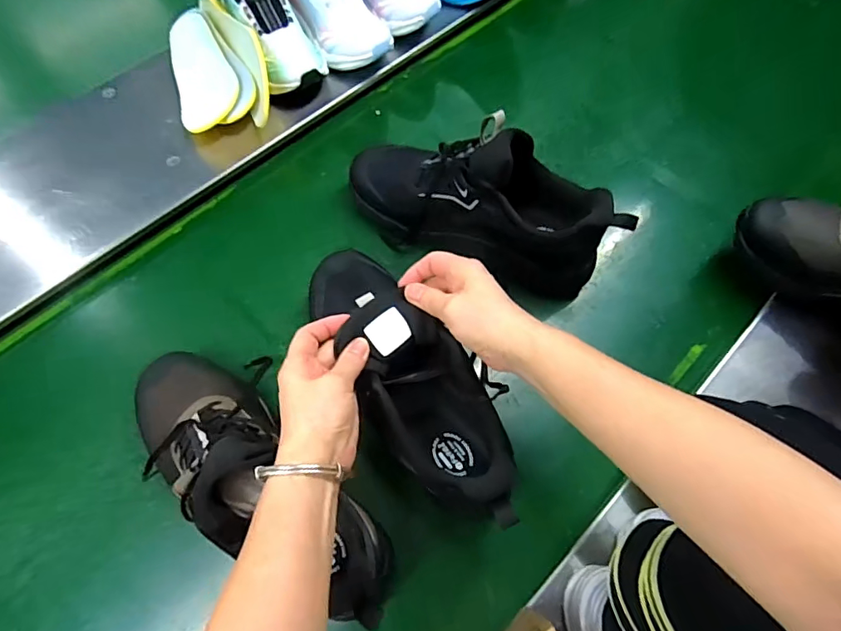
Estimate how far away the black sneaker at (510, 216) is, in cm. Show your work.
Opposite edges: (370, 148), (574, 299)
True size parallel to the image plane ≈ 27.8 cm
Size in the image = √((574 − 370)² + (299 − 148)²) = 254 px
Focal length ≈ 470 px
Distance from the camera = focal length × true size / size in the image = 470 × 27.8 / 254 = 51.4 cm
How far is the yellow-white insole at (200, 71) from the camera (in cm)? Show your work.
Opposite edges: (193, 8), (214, 126)
True size parallel to the image plane ≈ 15.4 cm
Size in the image = √((214 − 193)² + (126 − 8)²) = 120 px
Distance from the camera = focal length × true size / size in the image = 470 × 15.4 / 120 = 60.3 cm
